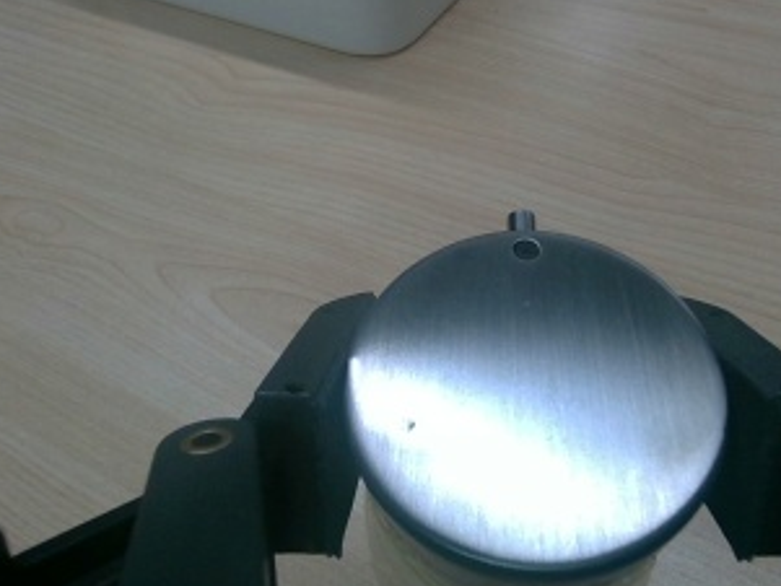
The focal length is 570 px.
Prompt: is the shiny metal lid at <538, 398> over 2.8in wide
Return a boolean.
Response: false

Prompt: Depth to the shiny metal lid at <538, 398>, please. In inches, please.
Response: 2.4in

